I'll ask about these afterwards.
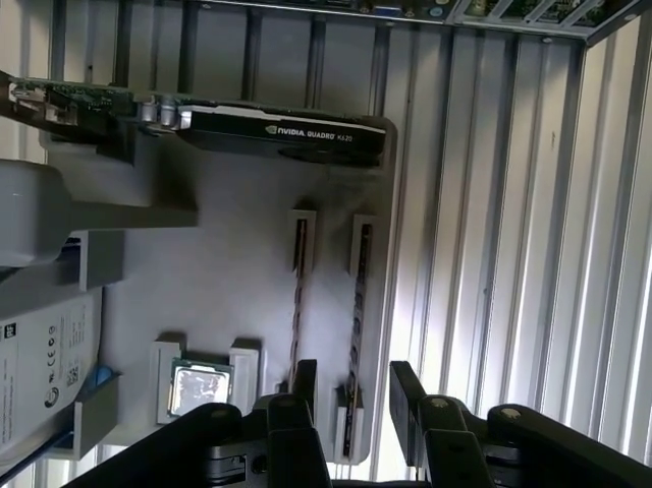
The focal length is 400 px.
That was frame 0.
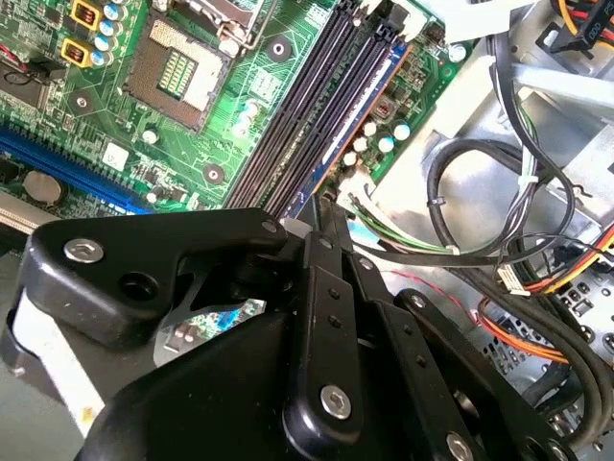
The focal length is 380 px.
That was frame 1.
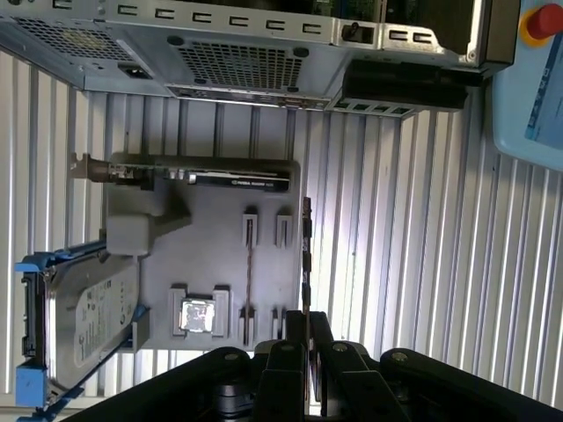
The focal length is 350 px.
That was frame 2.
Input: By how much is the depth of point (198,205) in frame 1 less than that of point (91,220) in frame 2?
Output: 15.3 cm
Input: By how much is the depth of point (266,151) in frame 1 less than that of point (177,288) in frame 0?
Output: 4.1 cm
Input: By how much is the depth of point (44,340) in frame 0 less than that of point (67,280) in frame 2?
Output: 5.4 cm
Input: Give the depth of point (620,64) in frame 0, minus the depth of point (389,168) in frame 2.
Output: -14.5 cm
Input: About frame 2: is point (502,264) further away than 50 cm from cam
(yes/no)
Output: no
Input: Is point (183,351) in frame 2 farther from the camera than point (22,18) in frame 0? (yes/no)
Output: yes
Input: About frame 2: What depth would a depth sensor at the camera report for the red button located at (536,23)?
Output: ~33.4 cm
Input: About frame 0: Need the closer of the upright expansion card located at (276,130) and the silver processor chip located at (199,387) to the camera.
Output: the upright expansion card
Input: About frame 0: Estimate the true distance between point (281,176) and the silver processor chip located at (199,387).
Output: ~13.5 cm
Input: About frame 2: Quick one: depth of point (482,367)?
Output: ~41.7 cm
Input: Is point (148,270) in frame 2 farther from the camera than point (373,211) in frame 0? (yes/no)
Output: yes
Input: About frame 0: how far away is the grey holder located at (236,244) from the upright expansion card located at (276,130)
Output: ~9.5 cm
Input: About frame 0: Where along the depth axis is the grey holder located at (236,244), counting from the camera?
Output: ~24.2 cm
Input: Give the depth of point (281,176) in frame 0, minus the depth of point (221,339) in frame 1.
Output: 16.6 cm
